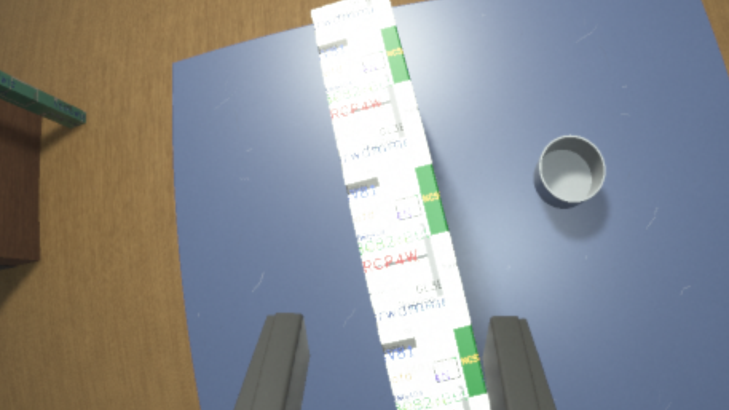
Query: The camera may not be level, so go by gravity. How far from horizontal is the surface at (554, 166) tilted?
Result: about 0 degrees
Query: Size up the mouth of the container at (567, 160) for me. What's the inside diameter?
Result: about 4.9cm
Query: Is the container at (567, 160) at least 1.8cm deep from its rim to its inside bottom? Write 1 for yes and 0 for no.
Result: 1
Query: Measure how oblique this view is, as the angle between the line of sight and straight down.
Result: about 14 degrees
